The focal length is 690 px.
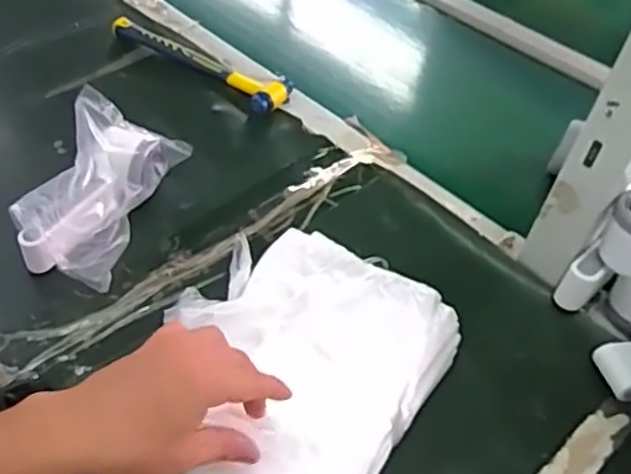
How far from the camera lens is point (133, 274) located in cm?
59.2

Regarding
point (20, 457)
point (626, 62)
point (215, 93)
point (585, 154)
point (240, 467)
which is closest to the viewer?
point (20, 457)

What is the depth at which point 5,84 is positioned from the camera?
760mm

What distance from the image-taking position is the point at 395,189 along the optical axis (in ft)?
2.196

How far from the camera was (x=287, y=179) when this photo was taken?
695 mm

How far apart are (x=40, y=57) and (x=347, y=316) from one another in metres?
0.520

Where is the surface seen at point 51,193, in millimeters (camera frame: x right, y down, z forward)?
(-224, -37, 567)

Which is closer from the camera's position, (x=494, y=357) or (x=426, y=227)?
(x=494, y=357)

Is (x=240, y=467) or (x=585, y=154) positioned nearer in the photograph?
(x=240, y=467)

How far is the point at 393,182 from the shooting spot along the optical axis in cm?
67.7

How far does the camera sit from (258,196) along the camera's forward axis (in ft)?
2.214

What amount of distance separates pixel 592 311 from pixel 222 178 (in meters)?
0.353

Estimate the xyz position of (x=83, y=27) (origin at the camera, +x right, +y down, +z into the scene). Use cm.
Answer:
(-28.8, -26.0, 82.9)

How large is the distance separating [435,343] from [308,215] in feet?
0.595

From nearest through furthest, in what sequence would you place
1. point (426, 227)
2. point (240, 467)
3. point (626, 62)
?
point (240, 467) → point (626, 62) → point (426, 227)

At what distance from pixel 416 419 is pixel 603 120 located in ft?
0.824

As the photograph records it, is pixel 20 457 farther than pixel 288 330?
No

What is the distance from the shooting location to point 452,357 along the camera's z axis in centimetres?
54.7

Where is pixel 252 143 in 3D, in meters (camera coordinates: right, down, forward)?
(-0.067, -0.098, 0.728)

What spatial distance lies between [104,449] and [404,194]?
39.2 centimetres

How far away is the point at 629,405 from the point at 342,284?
8.96 inches

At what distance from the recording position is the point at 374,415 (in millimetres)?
481

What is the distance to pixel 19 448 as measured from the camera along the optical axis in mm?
349
